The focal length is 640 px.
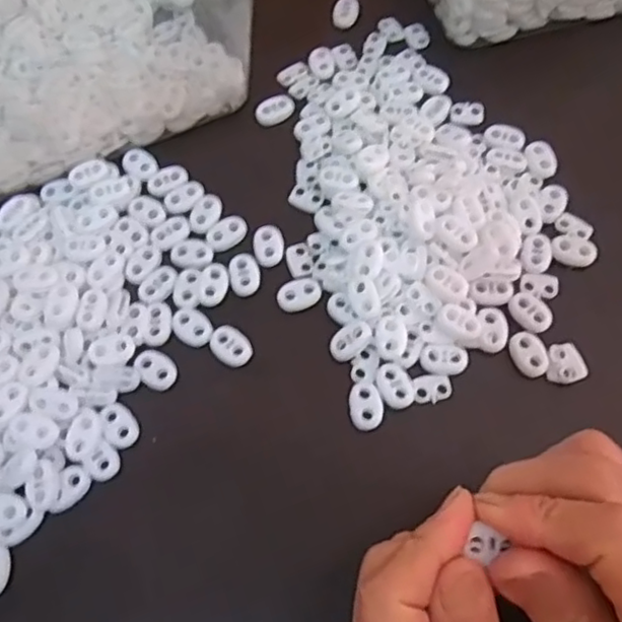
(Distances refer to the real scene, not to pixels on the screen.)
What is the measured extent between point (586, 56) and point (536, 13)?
1.70 inches

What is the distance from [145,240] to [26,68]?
138 millimetres

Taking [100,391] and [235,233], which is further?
[235,233]

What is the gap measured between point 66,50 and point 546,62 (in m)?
0.294

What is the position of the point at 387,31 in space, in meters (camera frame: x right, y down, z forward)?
(0.049, -0.179, 0.407)

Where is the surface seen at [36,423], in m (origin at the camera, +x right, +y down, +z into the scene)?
(-0.126, 0.052, 0.294)

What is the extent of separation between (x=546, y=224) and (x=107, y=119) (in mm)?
250

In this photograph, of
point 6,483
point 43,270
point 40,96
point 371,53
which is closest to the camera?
point 6,483

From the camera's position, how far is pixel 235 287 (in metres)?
0.335

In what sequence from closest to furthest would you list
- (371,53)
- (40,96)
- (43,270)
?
(43,270) → (40,96) → (371,53)

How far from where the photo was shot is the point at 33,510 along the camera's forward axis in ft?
0.946

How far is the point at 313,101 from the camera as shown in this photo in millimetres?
383

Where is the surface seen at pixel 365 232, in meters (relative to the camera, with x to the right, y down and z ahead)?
(0.029, -0.041, 0.337)

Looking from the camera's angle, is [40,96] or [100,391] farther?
[40,96]

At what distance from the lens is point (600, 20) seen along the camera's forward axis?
0.407 meters

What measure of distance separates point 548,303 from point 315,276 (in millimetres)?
120

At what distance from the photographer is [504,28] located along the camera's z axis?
1.294 ft

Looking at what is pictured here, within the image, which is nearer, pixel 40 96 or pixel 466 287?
pixel 466 287

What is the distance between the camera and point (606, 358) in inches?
12.55

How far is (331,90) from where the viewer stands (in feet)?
1.266

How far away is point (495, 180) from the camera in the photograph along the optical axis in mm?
355

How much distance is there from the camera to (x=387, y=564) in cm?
21.1

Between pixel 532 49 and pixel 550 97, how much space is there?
4.2 cm
